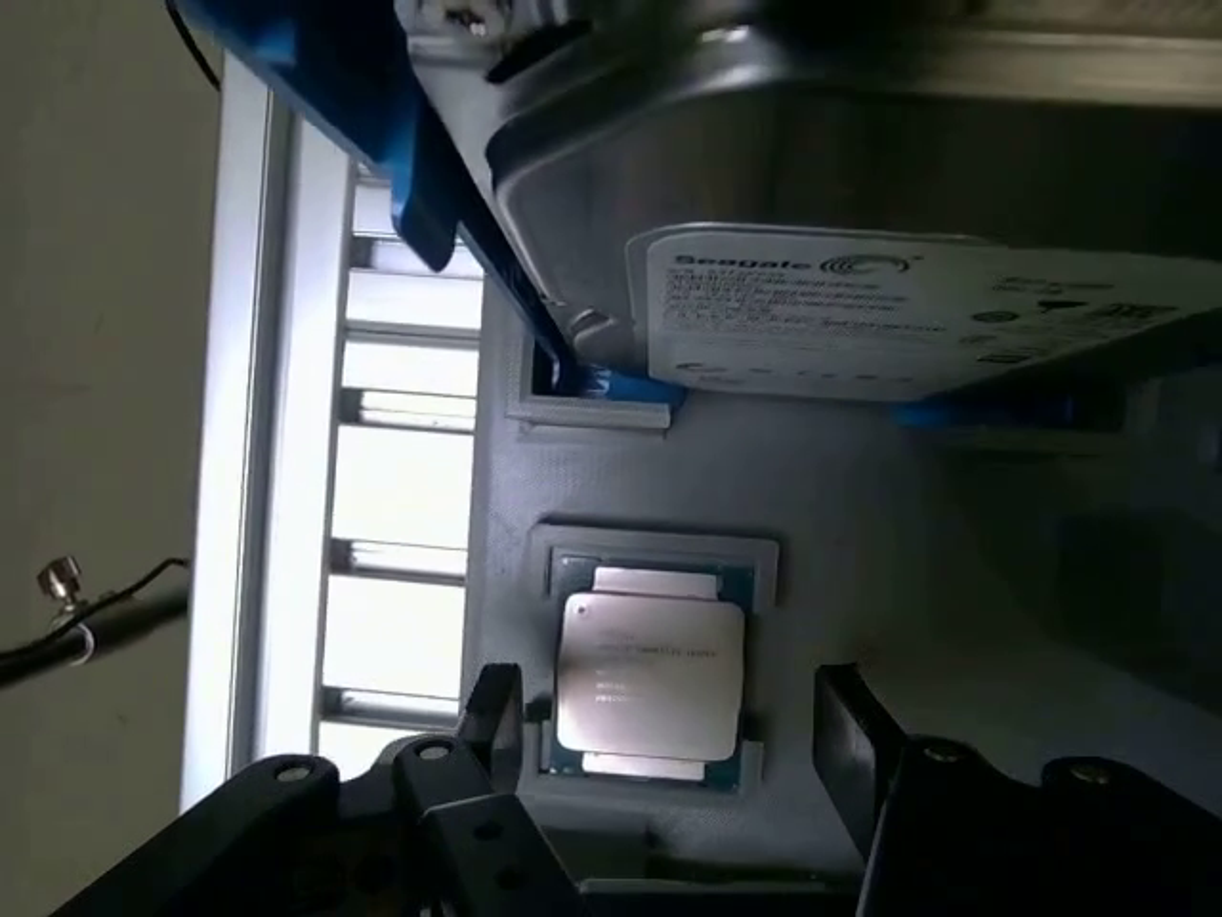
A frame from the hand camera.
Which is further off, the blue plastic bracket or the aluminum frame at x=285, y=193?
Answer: My answer is the aluminum frame.
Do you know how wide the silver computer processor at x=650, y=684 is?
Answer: 4.1 cm
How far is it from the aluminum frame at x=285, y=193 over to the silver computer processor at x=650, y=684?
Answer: My estimate is 15.5 cm.
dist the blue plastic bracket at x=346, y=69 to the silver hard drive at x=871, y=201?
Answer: Somewhere around 3.7 cm.
